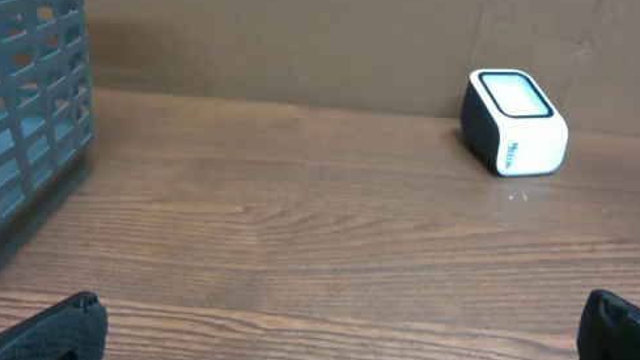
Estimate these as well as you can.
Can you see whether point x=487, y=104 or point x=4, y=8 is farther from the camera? point x=487, y=104
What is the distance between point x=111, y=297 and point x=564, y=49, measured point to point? 0.597 metres
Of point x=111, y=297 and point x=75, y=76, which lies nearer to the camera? point x=111, y=297
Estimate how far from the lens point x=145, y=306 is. 0.305 metres
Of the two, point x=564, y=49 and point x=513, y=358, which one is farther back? point x=564, y=49
